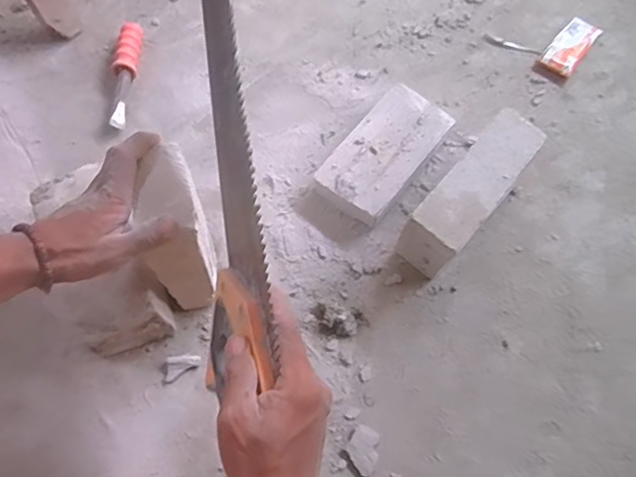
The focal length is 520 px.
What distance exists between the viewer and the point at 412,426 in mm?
560

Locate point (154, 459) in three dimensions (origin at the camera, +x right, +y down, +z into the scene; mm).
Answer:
(-170, 230, 540)

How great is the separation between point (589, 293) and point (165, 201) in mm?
512

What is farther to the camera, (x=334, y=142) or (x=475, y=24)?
(x=475, y=24)

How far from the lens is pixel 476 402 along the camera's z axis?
0.574m

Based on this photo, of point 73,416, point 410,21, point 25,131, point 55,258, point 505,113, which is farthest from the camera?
point 410,21

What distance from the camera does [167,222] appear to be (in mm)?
418

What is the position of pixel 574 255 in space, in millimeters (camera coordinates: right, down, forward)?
(327, 22, 660)

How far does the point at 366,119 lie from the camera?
69.6 cm

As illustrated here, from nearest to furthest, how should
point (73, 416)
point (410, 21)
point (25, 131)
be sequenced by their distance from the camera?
point (73, 416) → point (25, 131) → point (410, 21)

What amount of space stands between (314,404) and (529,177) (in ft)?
1.623

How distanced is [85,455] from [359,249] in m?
0.378

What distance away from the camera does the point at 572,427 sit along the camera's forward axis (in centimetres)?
56.2

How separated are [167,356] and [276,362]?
0.265 meters

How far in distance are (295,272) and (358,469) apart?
23.1 cm

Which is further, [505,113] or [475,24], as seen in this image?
[475,24]

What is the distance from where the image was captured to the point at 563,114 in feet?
2.505

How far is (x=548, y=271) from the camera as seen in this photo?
25.55 inches

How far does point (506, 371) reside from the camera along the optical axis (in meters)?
0.587

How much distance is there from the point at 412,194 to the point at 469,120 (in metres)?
0.158

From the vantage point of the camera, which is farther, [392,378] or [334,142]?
[334,142]

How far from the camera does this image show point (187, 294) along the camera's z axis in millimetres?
578

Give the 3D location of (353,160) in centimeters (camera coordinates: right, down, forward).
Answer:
(4.6, -10.1, 66.8)
